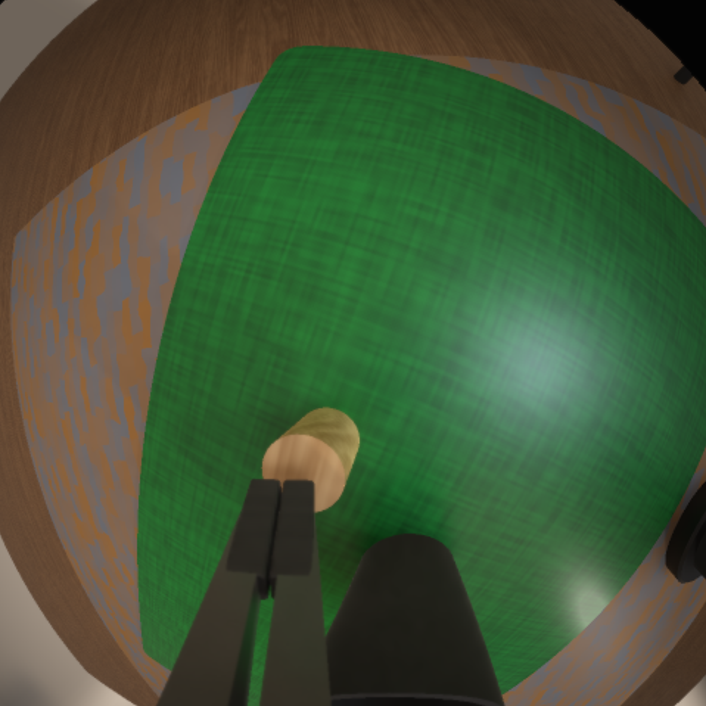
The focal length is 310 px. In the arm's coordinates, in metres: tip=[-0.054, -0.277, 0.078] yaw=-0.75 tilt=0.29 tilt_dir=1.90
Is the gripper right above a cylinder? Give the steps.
Cylinder: at (316, 454)
Where the gripper would land: (294, 477)
Offset right in the image ≈ 0.008 m
Offset up in the image ≈ 0.010 m
Image right, in the arm's axes = (cos(yaw), sin(yaw)) = (cos(-0.75), sin(-0.75)) = (0.732, -0.682)
Image up, in the arm's axes = (-sin(yaw), cos(yaw)) = (0.682, 0.732)
Move = offset right · image right + offset up · image up = 0.008 · (0.732, -0.682) + 0.010 · (0.682, 0.732) = (0.013, 0.002) m
Goal = tip + move = (-0.054, -0.277) + (0.013, 0.002) = (-0.041, -0.275) m
Length of the move = √(0.013² + 0.002²) = 0.013 m
Lined up (within 0.02 m)? 0.013 < 0.02, so yes
